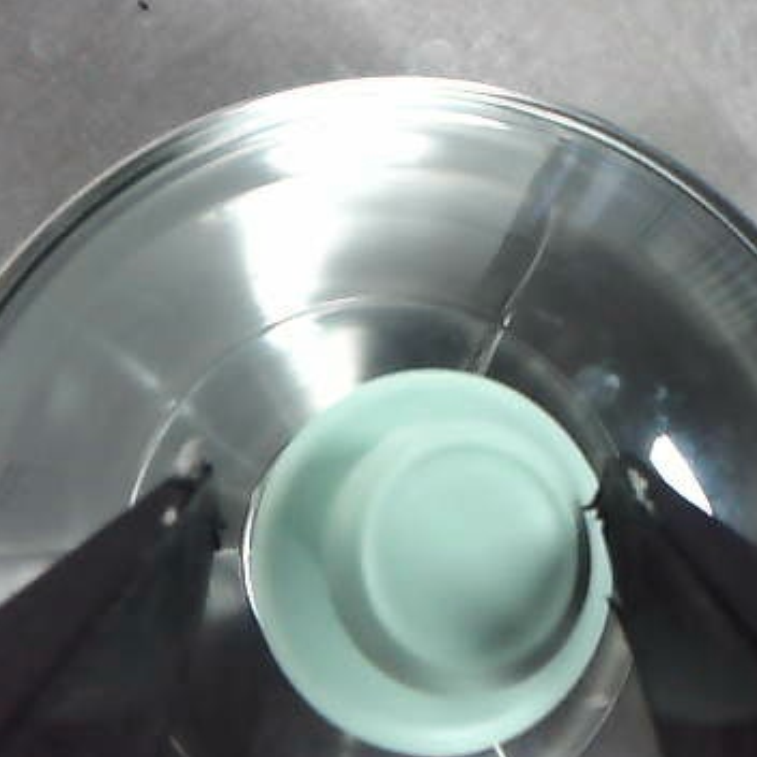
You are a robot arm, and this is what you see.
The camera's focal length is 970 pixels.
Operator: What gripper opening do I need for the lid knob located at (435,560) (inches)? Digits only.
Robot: 1.9
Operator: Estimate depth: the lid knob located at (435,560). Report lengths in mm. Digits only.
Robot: 110
